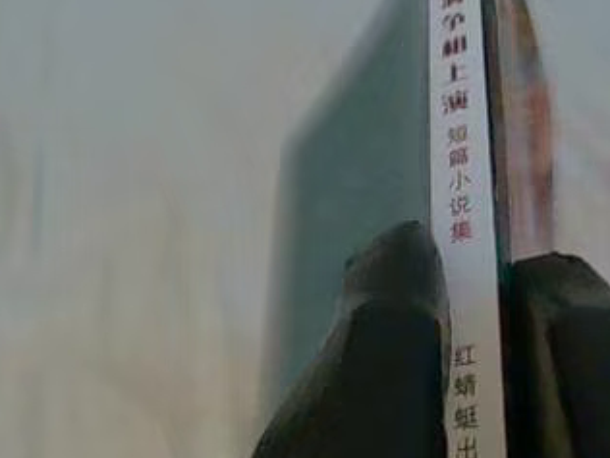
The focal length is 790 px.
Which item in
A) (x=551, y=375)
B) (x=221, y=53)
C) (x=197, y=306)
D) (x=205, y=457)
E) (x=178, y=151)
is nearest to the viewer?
(x=551, y=375)

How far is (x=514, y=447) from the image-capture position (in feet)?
0.254

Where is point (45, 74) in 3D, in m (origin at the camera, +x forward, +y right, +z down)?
(0.523, -0.164, -0.098)

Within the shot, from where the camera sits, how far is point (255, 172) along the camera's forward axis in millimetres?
449

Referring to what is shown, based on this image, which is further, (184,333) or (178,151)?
(178,151)

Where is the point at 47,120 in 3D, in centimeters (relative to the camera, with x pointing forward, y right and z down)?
(48.2, -14.9, -6.4)

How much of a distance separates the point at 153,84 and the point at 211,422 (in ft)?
0.885

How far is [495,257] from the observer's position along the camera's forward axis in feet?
0.297

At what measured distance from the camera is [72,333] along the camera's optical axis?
352mm

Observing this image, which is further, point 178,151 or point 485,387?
point 178,151

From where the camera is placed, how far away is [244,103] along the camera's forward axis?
1.656ft

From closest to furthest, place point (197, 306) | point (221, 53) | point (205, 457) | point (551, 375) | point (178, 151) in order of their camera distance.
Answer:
point (551, 375) → point (205, 457) → point (197, 306) → point (178, 151) → point (221, 53)

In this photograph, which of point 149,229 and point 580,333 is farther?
point 149,229

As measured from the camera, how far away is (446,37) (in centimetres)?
11.3

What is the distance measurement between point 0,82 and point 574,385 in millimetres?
504

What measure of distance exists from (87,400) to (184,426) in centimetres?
4.0

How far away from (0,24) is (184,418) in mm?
368

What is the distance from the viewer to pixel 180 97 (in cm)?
50.8

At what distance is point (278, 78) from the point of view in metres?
0.531

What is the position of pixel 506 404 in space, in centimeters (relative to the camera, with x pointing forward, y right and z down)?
(7.9, 2.1, 1.8)

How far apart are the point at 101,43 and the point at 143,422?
0.322 m

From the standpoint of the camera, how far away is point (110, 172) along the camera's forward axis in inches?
17.48

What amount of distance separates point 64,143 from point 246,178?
0.347ft
